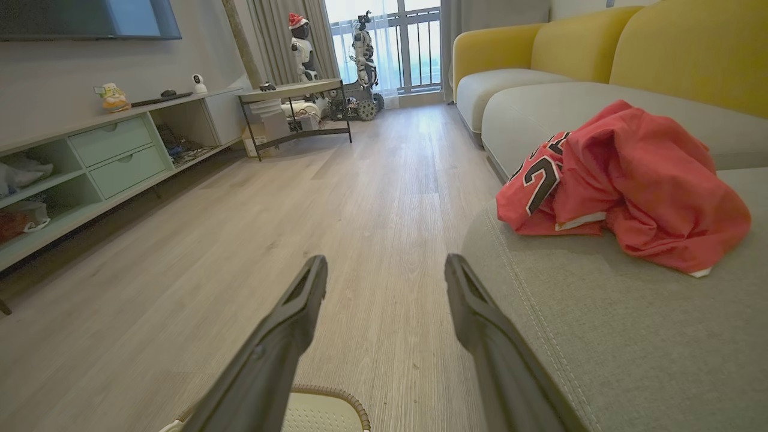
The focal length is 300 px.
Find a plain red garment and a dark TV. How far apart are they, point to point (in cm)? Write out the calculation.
Plain red garment: pixel (636, 174), depth ≈ 26.5 cm
Dark TV: pixel (129, 17), depth ≈ 179.9 cm
Gap in the image plane ≈ 219.9 cm
Depth gap = 179.9 − 26.5 = 153.4 cm
Total distance = √(gap in the image plane² + depth gap²) = √(219.9² + 153.4²) = 268.1 cm
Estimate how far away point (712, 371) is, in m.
0.19
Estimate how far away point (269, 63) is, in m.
3.32
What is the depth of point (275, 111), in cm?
232.4
